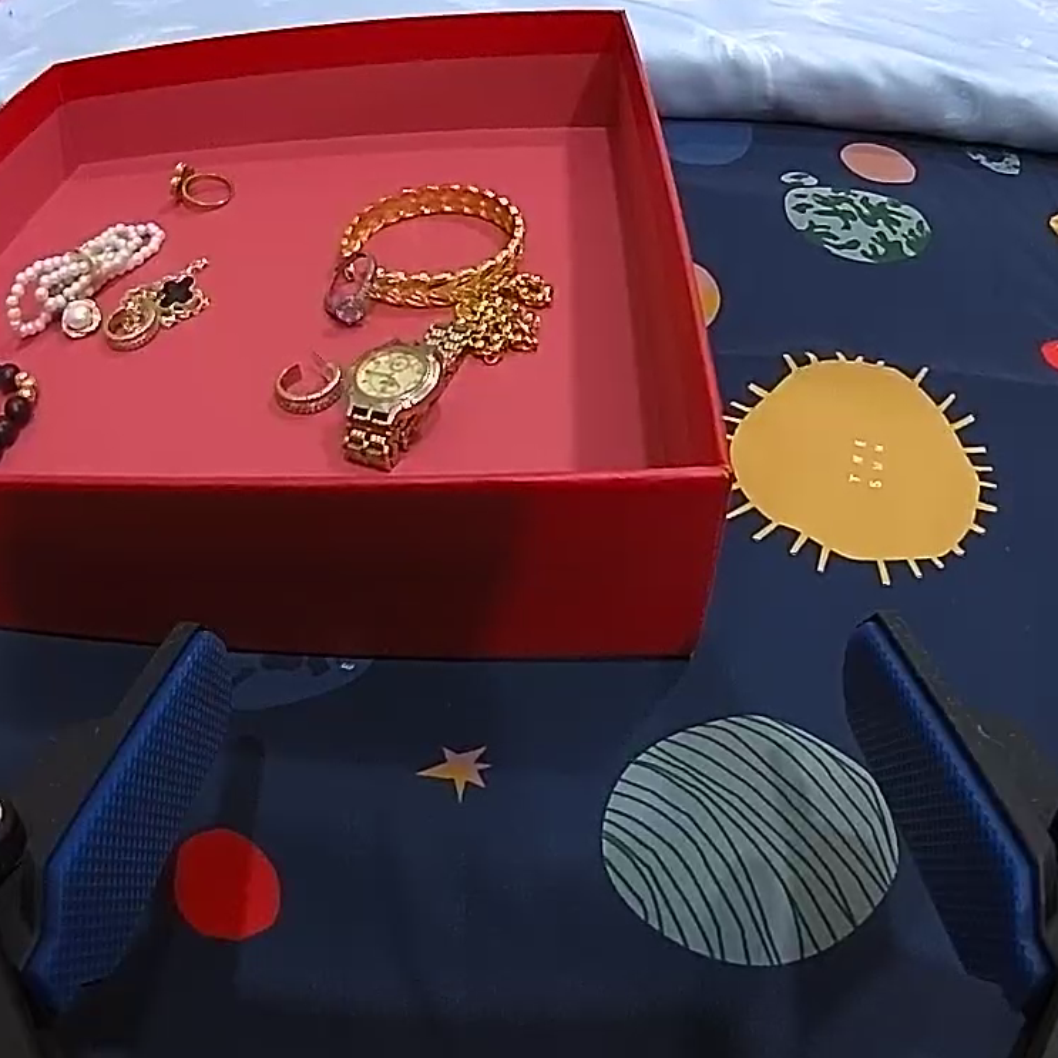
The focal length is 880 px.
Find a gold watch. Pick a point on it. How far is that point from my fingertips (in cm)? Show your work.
Where the fingertips would meet: at (546, 645), depth ≈ 12.9 cm
Gold watch: at (395, 385), depth ≈ 20.1 cm
Forward = object depth - fingertip depth = 20.1 - 12.9 = 7.2 cm
Right of the fingertips ≈ -3.4 cm
Down from the fingertips ≈ -4.0 cm
Total distance = √(forward² + right² + down²) = √(7.2² + (-3.4)² + (-4.0)²) = 8.9 cm
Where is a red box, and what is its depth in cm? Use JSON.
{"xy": [553, 513], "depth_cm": 13.1}
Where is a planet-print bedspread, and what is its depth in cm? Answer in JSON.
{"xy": [514, 976], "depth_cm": 11.5}
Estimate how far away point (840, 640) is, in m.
0.161
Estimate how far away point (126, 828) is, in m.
0.078
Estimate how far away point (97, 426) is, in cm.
21.3
